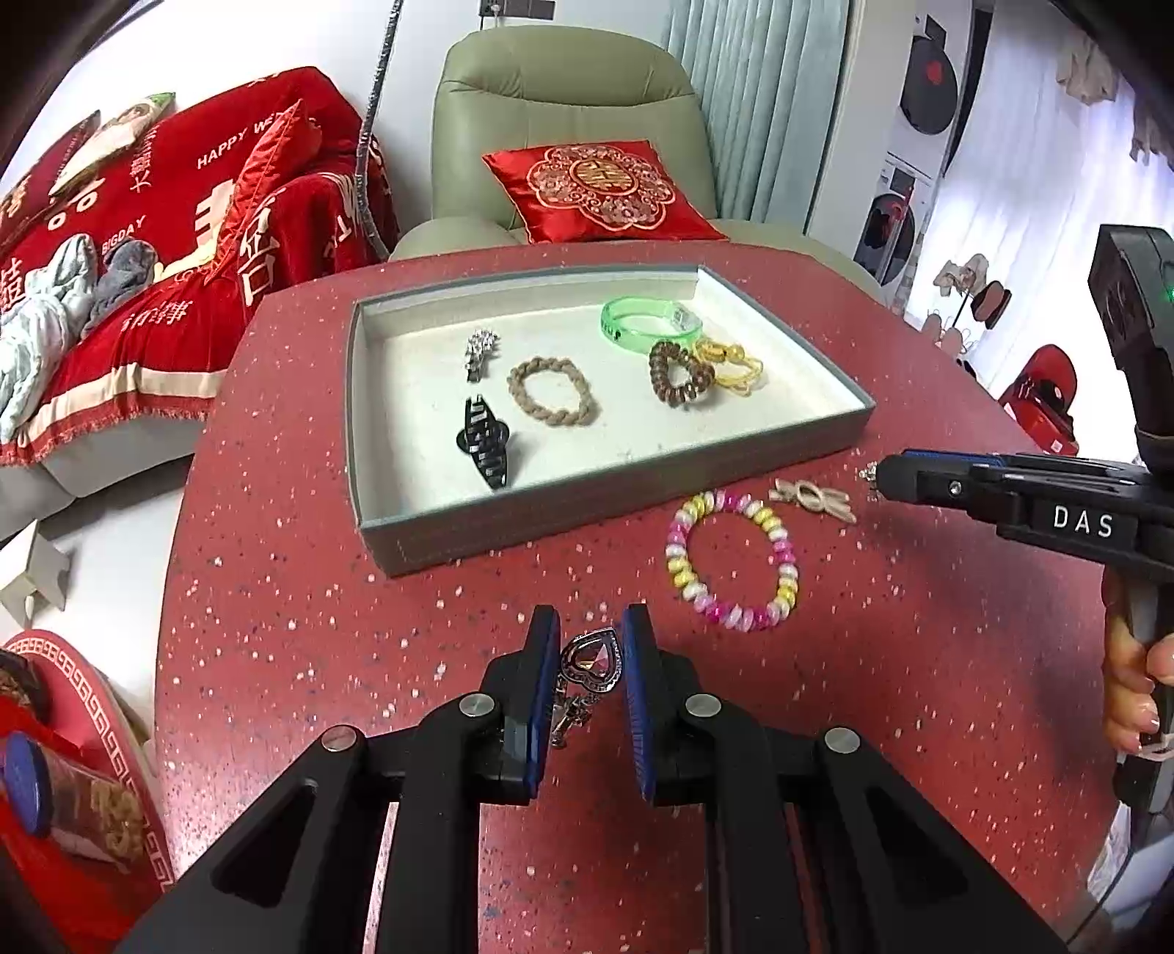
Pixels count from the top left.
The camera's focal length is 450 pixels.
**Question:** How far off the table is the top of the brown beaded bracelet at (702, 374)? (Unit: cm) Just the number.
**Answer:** 2.8

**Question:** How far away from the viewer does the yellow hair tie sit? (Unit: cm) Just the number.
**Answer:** 29.8

